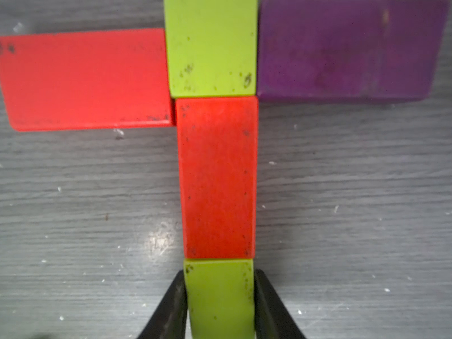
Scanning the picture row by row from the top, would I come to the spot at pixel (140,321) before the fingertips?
nope
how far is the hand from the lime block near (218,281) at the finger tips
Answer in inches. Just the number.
0.9
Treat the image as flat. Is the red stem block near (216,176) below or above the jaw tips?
above
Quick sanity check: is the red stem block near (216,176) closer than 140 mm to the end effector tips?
yep
